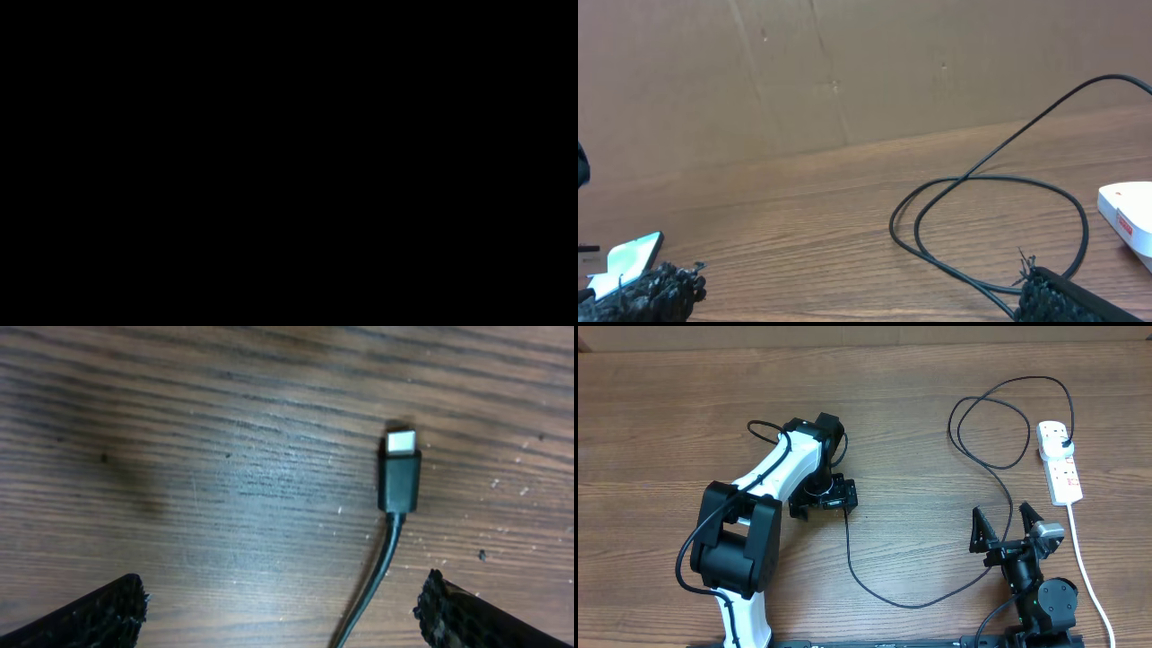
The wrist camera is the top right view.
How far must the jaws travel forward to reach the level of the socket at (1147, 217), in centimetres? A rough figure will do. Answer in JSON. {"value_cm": 15}
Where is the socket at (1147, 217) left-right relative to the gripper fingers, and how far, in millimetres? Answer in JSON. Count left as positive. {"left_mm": -223}
